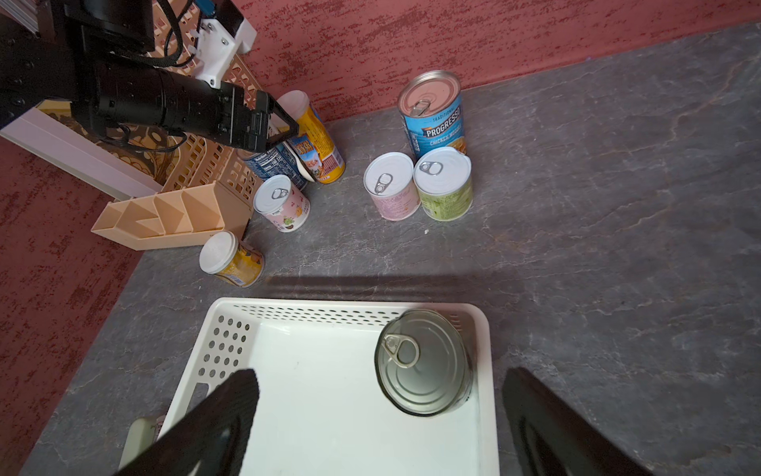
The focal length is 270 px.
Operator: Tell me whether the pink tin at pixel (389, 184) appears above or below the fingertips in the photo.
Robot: Above.
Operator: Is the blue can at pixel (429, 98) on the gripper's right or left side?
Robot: right
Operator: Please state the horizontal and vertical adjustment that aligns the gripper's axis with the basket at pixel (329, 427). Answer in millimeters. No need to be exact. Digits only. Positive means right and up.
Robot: (-56, -239)
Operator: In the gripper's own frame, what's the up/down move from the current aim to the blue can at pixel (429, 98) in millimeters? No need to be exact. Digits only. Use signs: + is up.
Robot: +79
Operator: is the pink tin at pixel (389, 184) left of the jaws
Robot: Nope.
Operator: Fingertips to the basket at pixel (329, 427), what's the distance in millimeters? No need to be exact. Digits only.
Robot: 273
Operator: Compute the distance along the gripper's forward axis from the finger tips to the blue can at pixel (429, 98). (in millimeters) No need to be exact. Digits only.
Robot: 335
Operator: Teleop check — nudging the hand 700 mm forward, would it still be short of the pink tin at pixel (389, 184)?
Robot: Nope.
